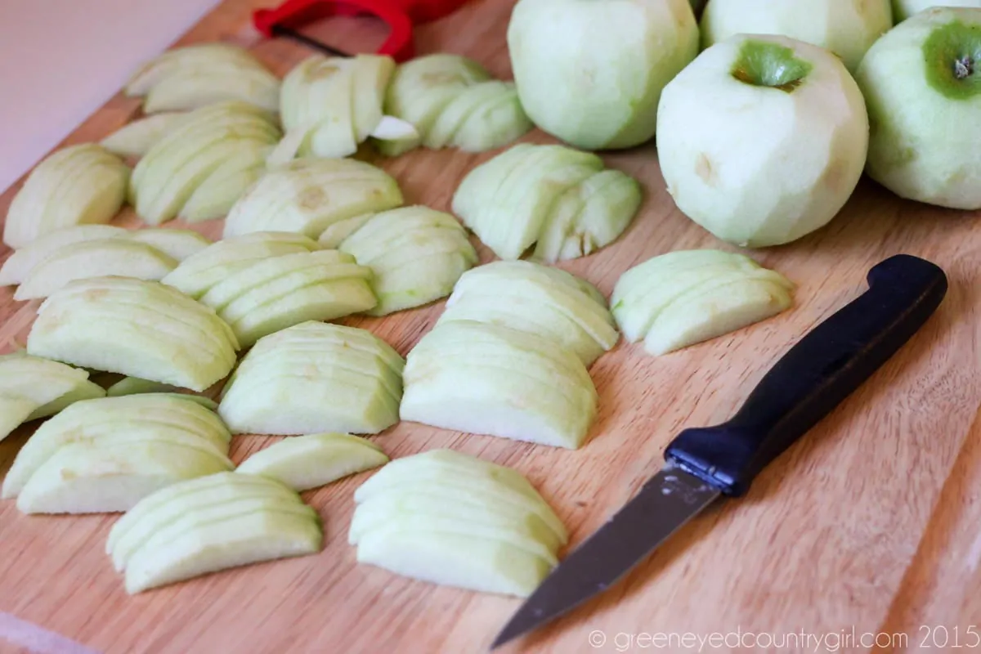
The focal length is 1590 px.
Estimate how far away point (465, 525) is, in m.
0.46
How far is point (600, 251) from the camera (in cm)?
58.6
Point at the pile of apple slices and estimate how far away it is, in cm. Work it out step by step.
Position in the image: (456, 522)
Opposite edges: (356, 501), (564, 544)
Size in the image = √((564 − 356)² + (544 − 501)²) = 212 px
Real size ≈ 6.3 cm
Depth = focal length × real size / size in the image = 1590 × 6.3 / 212 = 47.2 cm
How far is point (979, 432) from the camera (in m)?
0.51
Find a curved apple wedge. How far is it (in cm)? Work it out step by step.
Position in the image: (113, 476)
Opposite edges: (19, 493), (226, 458)
Size in the image = √((226 − 19)² + (493 − 458)²) = 210 px
Real size ≈ 6.5 cm
Depth = focal length × real size / size in the image = 1590 × 6.5 / 210 = 49.2 cm
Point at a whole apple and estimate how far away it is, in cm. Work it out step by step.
Position in the image: (761, 138)
Opposite edges: (678, 205), (848, 72)
Size in the image = √((848 − 678)² + (205 − 72)²) = 216 px
Real size ≈ 7.3 cm
Depth = focal length × real size / size in the image = 1590 × 7.3 / 216 = 53.7 cm
